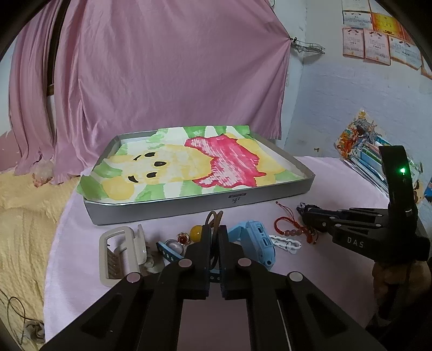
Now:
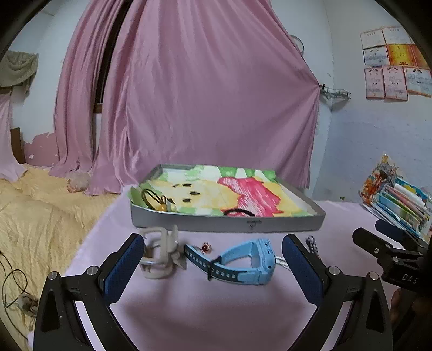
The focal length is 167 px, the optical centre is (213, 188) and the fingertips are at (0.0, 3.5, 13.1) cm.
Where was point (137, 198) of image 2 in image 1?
[91, 189]
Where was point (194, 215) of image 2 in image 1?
[163, 199]
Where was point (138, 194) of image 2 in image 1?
[92, 182]
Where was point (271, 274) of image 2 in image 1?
[270, 268]
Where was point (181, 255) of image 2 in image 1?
[156, 257]
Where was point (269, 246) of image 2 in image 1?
[264, 232]
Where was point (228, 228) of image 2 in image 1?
[207, 206]
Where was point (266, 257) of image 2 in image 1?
[263, 250]
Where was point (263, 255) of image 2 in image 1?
[259, 246]
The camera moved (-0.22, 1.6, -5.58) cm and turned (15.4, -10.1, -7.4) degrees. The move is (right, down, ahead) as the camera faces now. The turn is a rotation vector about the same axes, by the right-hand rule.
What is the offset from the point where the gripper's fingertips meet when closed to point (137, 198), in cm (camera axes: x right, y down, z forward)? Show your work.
In image 1: (91, 189)
Lens distortion: too large to triangulate
Depth by eye ≈ 23.2 cm
Right of the camera ≈ -11.5 cm
Down from the camera ≈ 1.5 cm
From the fingertips = (right, down, depth) − fingertips = (-11.5, 1.5, 23.2) − (0.0, 3.5, 13.1) = (-11.5, -2.0, 10.1) cm
Between the fingers? no
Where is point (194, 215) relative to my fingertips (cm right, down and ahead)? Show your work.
In image 1: (163, 199)
Lens distortion: small
Without the rotation = (163, 199) rotated by (-15.4, 10.1, 7.4) degrees = (188, 240)
Shift in y = 240 − 215 = 25 px
Pixels from centre = 240 − 188 = 52 px
Depth = (focal length × move down − pixels from centre × move ahead) / shift = (167 × 1.6 − 52 × (-5.58)) / 25 = (267.2 − (-290.16)) / 25 = 557.36 / 25 = 22.3 cm
Right of the camera = (x − centre x) × depth / focal length = (194 − 213) × 22.3 / 167 = -2.5 cm
Down from the camera = (y − centre y) × depth / focal length = (215 − 188) × 22.3 / 167 = 3.6 cm
From the fingertips = (right, down, depth) − fingertips = (-2.5, 3.6, 22.3) − (0.0, 3.5, 13.1) = (-2.5, 0.1, 9.2) cm
Between the fingers? no
